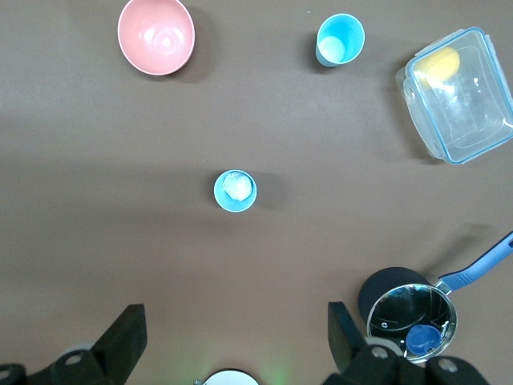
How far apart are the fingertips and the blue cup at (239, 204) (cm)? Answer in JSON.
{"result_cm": 43.9}
